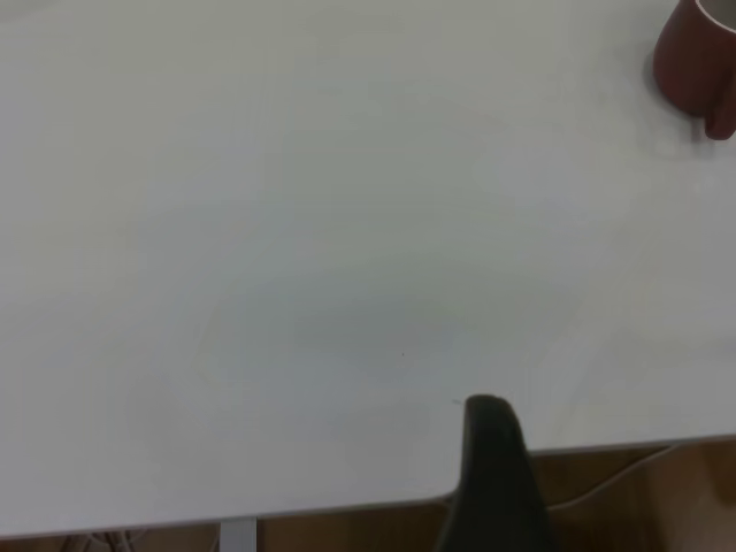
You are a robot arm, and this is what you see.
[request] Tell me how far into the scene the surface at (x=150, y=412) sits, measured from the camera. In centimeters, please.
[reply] roughly 47.8 centimeters
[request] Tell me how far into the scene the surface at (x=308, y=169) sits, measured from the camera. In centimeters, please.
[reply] roughly 56.0 centimeters
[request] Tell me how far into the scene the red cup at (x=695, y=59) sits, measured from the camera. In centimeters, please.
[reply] roughly 52.6 centimeters
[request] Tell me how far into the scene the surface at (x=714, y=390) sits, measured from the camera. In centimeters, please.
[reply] roughly 47.8 centimeters
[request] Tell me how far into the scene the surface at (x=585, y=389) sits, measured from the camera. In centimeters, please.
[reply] roughly 48.0 centimeters
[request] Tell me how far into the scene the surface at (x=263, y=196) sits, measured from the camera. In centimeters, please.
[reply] roughly 55.0 centimeters
